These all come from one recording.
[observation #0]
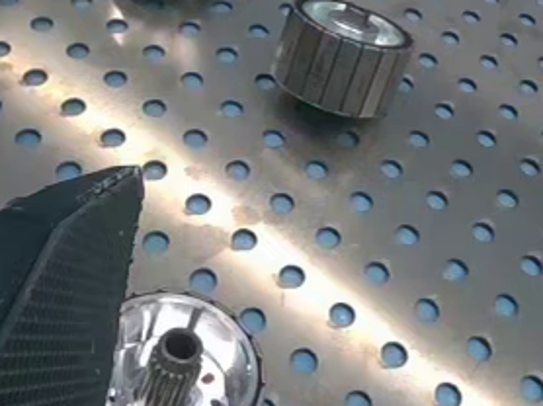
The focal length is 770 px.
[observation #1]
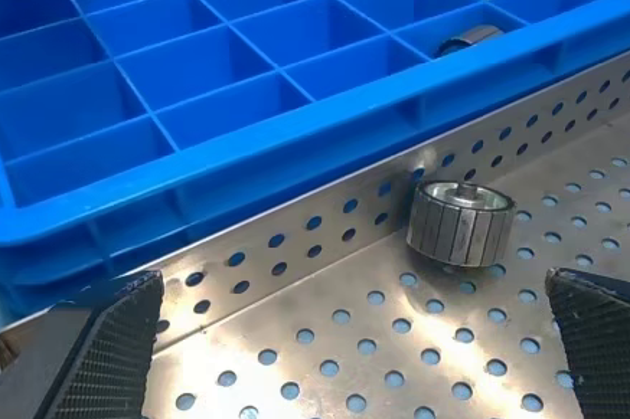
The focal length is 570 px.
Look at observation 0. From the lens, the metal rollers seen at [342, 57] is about 0.222 meters away.
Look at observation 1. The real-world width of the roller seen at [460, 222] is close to 0.036 meters.
